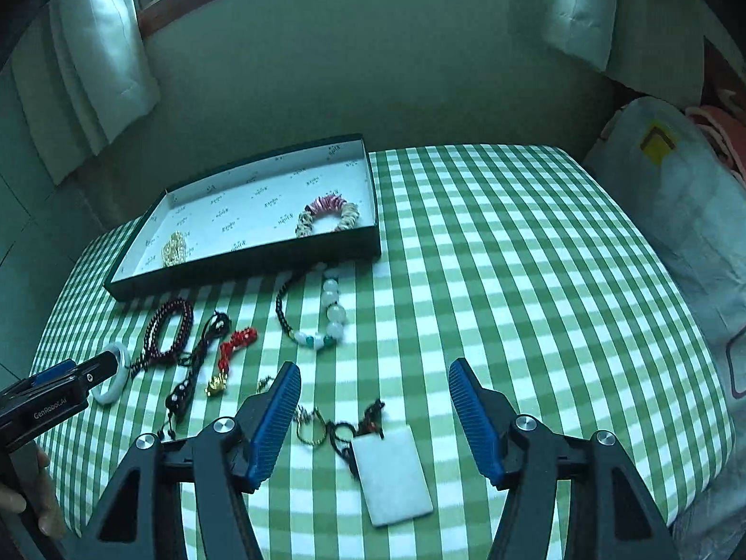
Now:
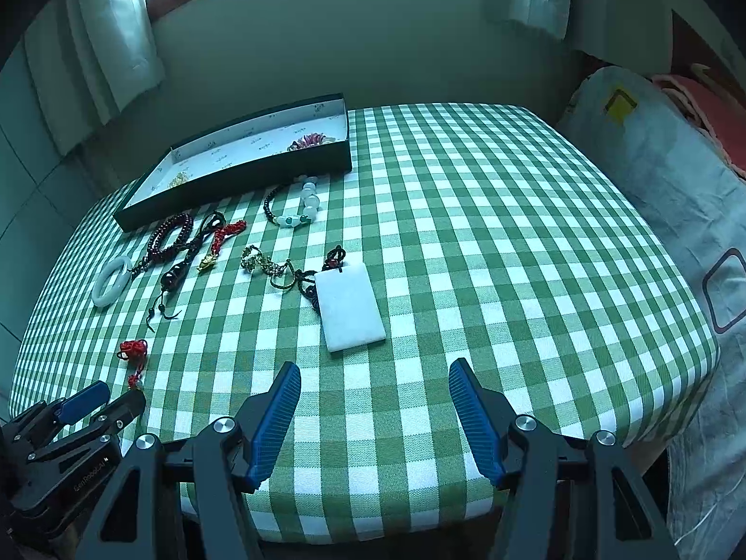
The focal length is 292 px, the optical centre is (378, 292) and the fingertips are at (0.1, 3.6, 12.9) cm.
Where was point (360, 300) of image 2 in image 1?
[406, 475]
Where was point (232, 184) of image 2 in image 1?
[236, 267]
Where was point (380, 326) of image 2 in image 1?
[427, 498]
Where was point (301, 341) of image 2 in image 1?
[340, 508]
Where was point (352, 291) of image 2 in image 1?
[397, 463]
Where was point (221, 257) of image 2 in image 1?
[232, 379]
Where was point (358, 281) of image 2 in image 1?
[403, 452]
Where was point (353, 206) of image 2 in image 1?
[387, 321]
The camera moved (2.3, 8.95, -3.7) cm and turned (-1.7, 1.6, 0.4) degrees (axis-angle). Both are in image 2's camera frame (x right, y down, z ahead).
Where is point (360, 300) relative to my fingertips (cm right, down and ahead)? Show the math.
In image 1: (406, 475)
Lens distortion: too large to triangulate
Depth by eye ~ 17.5 cm
Right of the camera = (x - centre x) * depth / focal length = (360 - 378) * 17.5 / 292 = -1.1 cm
Down from the camera = (y - centre y) * depth / focal length = (300 - 292) * 17.5 / 292 = 0.5 cm
Offset = (right, down, depth) - fingertips = (-1.1, 0.5, 17.5) - (0.1, 3.6, 12.9) = (-1.2, -3.1, 4.6) cm
Is that point where the fingertips would close? no
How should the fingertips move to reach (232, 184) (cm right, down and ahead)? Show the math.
In image 1: (236, 267)
Lens distortion: too large to triangulate
Depth by eye ~ 27.3 cm
Right of the camera ~ -15.8 cm
Down from the camera ~ -11.7 cm
Offset = (right, down, depth) - fingertips = (-15.8, -11.7, 27.3) - (0.1, 3.6, 12.9) = (-15.9, -15.3, 14.4) cm
Is that point where the fingertips would close? no
